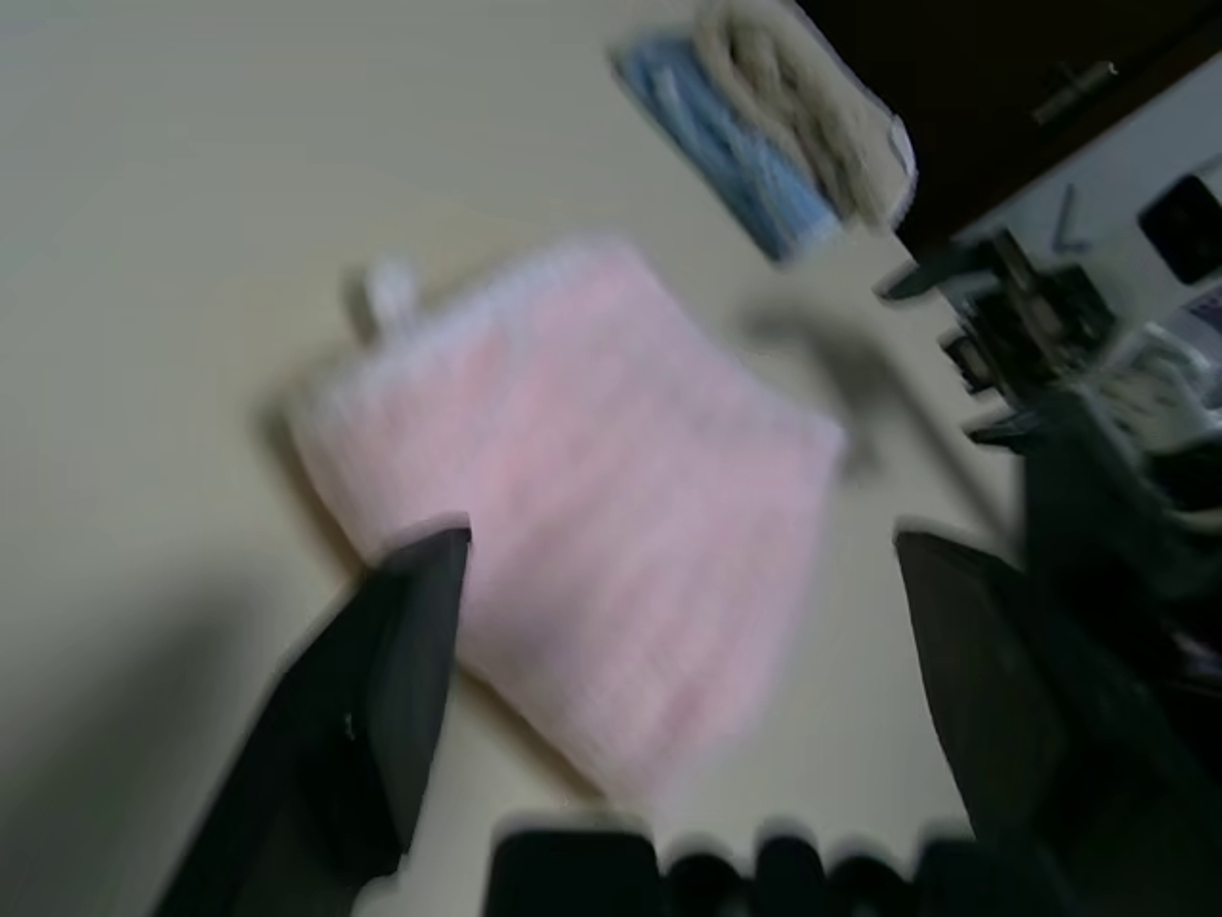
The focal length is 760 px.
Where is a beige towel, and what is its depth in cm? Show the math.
Location: (774, 67)
Endpoints: (773, 140), (848, 71)
Size in pixels = sqrt((848 - 773)^2 + (140 - 71)^2) = 102 px
True size: about 6.0 cm
Distance from the camera = focal length * true size / size in pixels = 760 * 6.0 / 102 = 44.7 cm
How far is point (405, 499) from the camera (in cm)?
18.9
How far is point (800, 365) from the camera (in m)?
0.44
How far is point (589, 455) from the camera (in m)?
0.23
